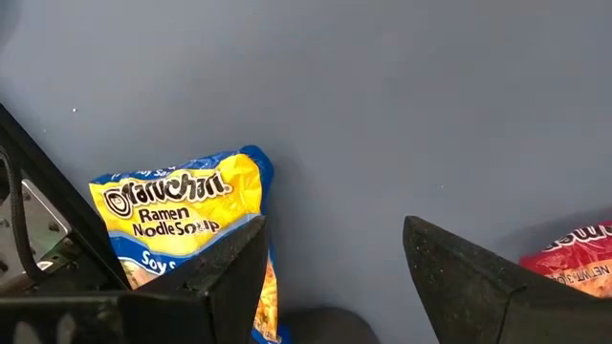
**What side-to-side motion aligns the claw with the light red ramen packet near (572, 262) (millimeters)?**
94 millimeters to the right to line up with the light red ramen packet near (572, 262).

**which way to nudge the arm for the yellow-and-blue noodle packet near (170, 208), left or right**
Looks like left.

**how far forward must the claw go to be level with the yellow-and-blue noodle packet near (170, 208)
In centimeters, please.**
About 4.4 centimeters, forward only.

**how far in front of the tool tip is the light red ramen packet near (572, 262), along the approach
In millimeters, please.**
6 millimeters more.

